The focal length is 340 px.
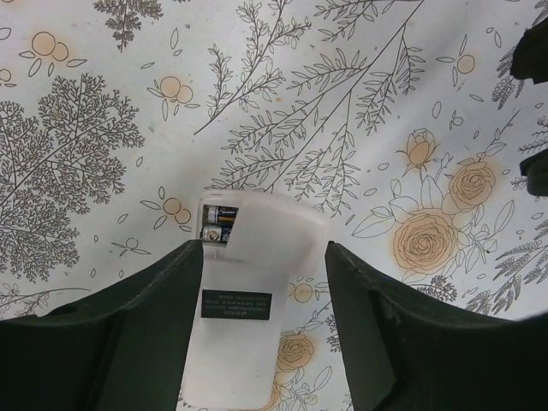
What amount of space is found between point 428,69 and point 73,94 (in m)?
0.177

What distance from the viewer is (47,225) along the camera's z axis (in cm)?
17.9

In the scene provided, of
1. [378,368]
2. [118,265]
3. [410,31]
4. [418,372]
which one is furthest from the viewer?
[118,265]

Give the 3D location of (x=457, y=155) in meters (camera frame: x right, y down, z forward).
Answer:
(0.104, -0.029, 0.183)

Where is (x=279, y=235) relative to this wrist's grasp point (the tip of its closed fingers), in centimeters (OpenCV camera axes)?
(0.7, -0.5, 1.5)

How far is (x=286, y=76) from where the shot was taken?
165 mm

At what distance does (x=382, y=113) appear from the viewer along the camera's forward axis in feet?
0.569

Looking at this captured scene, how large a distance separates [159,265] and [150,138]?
0.084 metres

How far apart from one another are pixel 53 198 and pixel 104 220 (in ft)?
0.092

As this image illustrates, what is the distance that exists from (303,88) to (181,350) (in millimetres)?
130

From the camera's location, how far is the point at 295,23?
15.9 cm

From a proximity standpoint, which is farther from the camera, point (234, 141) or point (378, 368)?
point (234, 141)

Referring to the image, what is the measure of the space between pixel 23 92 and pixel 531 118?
0.856ft

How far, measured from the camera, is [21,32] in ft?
0.500

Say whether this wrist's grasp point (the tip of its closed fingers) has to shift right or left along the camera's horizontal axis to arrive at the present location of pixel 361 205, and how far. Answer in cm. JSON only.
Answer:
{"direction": "right", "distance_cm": 5.4}

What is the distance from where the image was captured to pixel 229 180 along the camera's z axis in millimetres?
179

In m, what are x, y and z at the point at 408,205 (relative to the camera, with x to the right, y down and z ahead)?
(0.080, -0.001, 0.189)

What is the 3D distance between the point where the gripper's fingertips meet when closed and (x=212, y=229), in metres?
0.036

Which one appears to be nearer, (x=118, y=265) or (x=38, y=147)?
(x=38, y=147)

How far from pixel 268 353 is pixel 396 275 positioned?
0.089m

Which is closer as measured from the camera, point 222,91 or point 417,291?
point 417,291

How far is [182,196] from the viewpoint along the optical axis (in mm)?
179

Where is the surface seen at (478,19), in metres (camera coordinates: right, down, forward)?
(0.104, -0.093, 0.164)

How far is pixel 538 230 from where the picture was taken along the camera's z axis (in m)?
0.199

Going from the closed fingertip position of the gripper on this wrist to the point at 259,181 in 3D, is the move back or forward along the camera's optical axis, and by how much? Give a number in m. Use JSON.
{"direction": "forward", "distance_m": 0.030}

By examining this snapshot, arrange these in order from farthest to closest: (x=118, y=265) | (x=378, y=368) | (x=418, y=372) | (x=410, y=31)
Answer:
1. (x=118, y=265)
2. (x=410, y=31)
3. (x=378, y=368)
4. (x=418, y=372)

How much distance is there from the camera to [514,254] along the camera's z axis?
203mm
